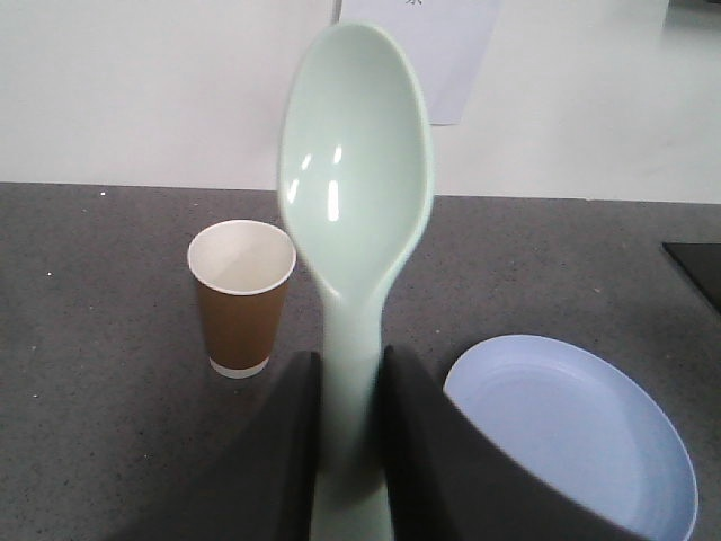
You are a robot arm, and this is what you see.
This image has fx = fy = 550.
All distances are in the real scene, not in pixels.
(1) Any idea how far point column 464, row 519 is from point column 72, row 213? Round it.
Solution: 68 cm
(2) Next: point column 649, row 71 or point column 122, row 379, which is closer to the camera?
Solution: point column 122, row 379
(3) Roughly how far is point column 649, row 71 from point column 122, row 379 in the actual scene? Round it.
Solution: 72 cm
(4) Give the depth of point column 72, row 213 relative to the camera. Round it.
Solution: 66 cm
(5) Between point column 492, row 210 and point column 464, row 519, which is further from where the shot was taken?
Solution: point column 492, row 210
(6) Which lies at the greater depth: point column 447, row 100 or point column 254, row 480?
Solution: point column 447, row 100
